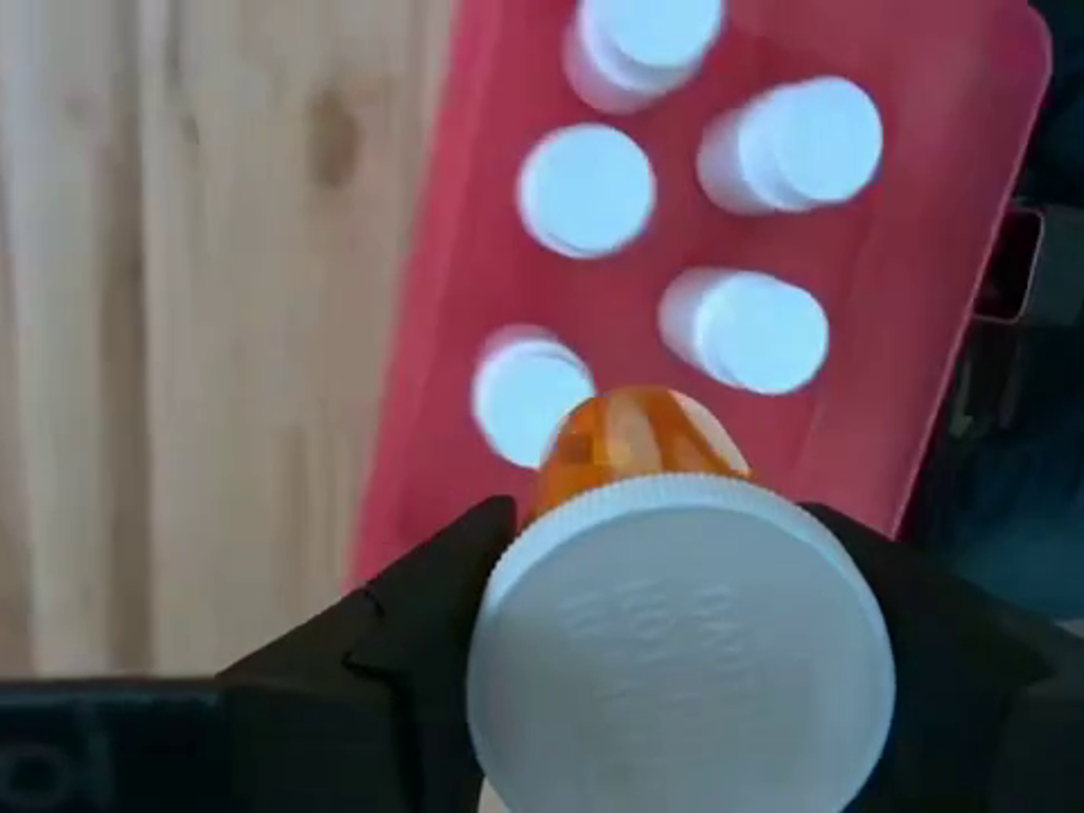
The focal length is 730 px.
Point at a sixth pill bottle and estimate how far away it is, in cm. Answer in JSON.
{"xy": [660, 656], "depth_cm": 7.0}
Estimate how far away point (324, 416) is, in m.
0.29
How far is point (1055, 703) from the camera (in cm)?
5.6
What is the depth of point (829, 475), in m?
0.32
